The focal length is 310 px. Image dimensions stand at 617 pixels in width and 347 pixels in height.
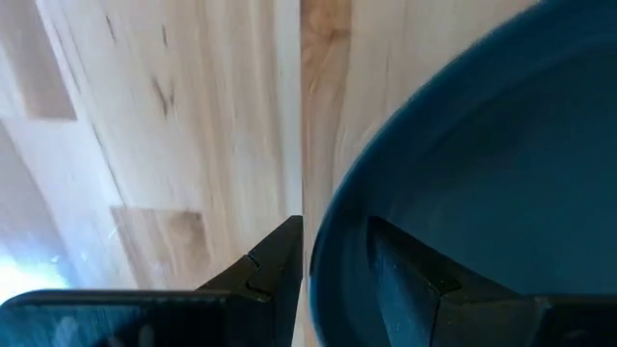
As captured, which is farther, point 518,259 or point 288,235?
point 518,259

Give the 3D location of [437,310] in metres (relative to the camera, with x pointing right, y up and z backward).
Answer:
(0.025, -0.026, -0.061)

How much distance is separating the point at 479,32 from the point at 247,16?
7.1cm

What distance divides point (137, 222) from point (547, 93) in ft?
0.55

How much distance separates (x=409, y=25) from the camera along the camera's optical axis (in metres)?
0.09

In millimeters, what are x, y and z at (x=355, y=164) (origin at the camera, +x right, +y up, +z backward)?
(15, 4, -107)

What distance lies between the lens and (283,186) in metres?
0.12

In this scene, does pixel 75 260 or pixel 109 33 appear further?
pixel 75 260

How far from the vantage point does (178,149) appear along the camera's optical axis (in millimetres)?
122

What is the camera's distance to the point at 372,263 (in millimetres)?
97

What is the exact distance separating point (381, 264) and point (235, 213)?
0.228 ft

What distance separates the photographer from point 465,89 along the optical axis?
3.83 inches

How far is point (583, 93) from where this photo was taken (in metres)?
0.10

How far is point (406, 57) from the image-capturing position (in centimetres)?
9.7

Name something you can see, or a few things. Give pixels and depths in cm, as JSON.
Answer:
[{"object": "blue-black dish", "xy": [501, 173], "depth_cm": 10.9}]

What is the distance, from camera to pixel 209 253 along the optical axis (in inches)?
5.78

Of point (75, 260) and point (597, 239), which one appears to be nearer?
point (597, 239)
